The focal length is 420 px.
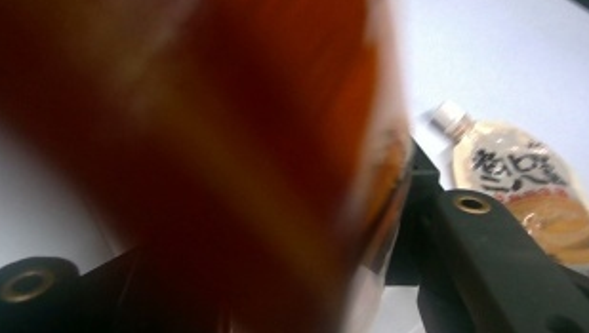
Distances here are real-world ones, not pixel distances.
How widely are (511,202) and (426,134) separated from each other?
7.4cm

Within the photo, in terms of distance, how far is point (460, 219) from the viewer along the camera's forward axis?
0.238ft

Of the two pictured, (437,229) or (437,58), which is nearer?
(437,229)

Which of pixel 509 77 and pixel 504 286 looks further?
pixel 509 77

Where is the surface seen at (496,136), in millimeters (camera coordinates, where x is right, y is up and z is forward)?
(149, 23, 309)

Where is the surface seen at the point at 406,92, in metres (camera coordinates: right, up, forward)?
(0.090, 0.060, 0.334)

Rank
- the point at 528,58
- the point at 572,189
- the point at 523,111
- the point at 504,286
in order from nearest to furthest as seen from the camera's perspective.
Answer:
the point at 504,286, the point at 572,189, the point at 523,111, the point at 528,58

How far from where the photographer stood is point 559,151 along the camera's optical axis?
0.33m

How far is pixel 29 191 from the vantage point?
210mm

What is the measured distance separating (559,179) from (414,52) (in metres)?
0.16

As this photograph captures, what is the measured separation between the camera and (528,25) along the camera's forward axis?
18.21 inches

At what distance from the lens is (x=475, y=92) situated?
35.7 centimetres

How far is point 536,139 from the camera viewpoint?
0.32 m

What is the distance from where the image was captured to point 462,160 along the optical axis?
28.9 centimetres

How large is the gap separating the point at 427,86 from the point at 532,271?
306mm

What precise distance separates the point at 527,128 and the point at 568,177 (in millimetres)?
64

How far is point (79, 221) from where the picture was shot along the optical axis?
8.01 inches

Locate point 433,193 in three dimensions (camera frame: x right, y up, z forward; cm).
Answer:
(2.7, -0.5, 8.2)

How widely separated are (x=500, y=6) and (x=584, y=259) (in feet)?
1.14

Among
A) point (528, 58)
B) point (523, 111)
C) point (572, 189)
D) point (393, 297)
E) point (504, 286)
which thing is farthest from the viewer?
point (528, 58)

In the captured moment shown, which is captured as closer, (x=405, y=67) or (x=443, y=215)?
(x=443, y=215)

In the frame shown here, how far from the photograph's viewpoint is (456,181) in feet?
0.91

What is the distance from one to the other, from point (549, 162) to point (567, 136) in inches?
2.77
